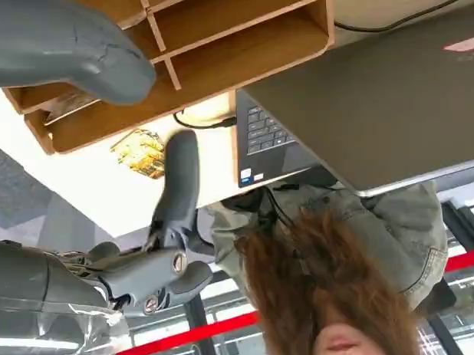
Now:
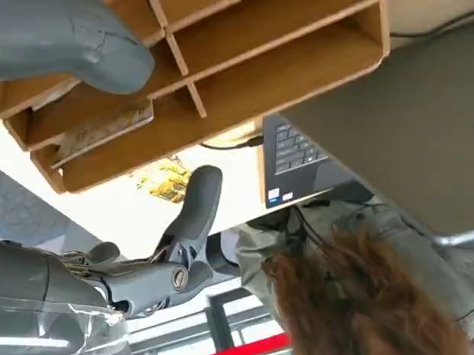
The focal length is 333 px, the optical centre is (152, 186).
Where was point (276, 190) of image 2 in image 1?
[248, 170]
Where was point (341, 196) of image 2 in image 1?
[310, 181]
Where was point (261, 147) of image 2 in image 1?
[235, 128]
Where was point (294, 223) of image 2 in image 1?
[266, 205]
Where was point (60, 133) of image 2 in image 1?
[51, 98]
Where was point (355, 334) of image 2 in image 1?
[315, 306]
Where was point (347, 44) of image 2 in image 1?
[301, 32]
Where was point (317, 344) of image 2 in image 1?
[280, 315]
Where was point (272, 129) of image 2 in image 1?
[245, 111]
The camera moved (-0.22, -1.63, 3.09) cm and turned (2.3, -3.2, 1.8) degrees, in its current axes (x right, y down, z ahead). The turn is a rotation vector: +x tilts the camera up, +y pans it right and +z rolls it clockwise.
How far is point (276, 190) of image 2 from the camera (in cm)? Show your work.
In image 1: (248, 170)
Lens distortion: small
Corrected for the turn = (248, 170) rotated by (-2.3, 3.2, -1.8) degrees = (268, 180)
Shift in y = 180 - 190 = -10 px
Pixels from centre = 180 - 186 = -6 px
Depth = (focal length * move down - pixels from centre * move ahead) / shift = (333 * (-1.63) - (-6) * 3.09) / (-10) = (-542.79 - (-18.54)) / (-10) = -524.25 / (-10) = 52.4 cm
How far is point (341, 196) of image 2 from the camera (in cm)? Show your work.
In image 1: (310, 181)
Lens distortion: small
Corrected for the turn = (310, 181) rotated by (-2.3, 3.2, -1.8) degrees = (333, 189)
Shift in x = 333 - 341 = -8 px, too small to triangulate
Depth ~ 72.8 cm
